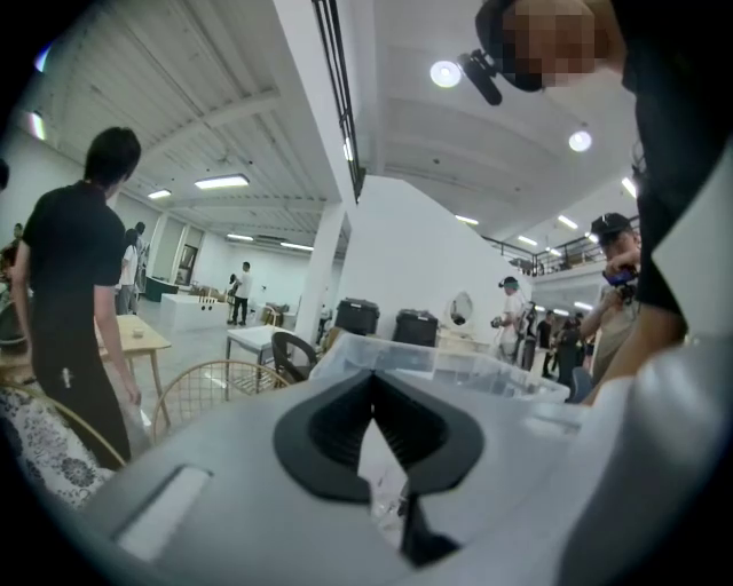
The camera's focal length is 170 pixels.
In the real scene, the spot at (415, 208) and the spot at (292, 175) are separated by 7.7 ft, point to point.
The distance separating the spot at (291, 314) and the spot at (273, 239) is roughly 7.7 ft.
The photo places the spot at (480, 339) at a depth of 10.0 ft.
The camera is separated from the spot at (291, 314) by 16.3 ft.
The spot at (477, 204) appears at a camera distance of 20.0 ft.
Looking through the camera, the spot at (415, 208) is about 10.8 ft away.
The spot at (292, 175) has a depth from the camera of 7.0 ft.
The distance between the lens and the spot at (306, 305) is 7.0 ft.
